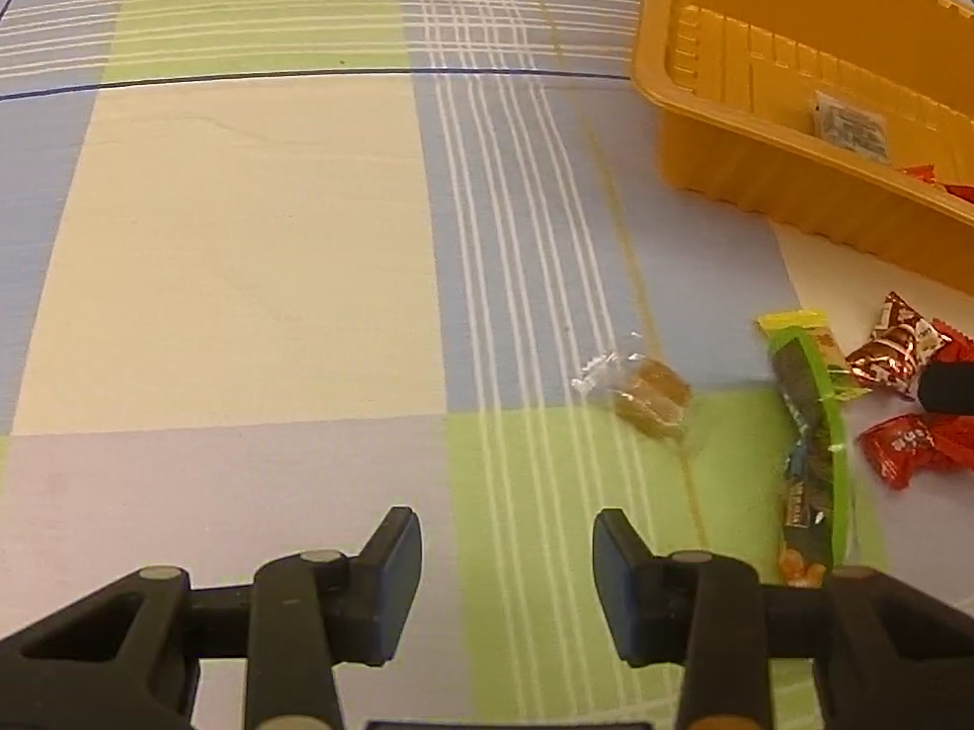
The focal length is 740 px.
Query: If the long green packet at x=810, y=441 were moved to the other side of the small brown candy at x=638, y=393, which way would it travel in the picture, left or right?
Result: left
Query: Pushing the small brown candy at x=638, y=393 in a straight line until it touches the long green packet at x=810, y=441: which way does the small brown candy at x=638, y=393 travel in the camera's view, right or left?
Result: right
